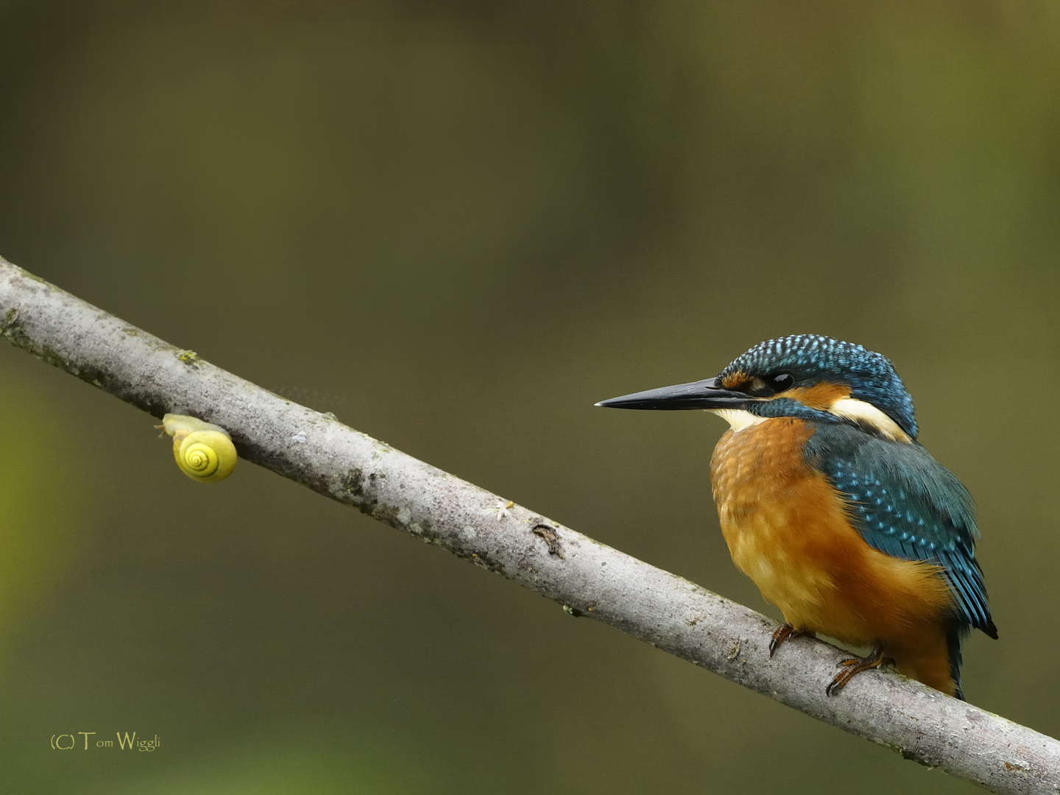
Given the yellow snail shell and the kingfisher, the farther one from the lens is the kingfisher.
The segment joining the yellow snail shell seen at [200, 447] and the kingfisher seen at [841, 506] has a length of 193 mm.
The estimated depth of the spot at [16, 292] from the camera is 399 mm.
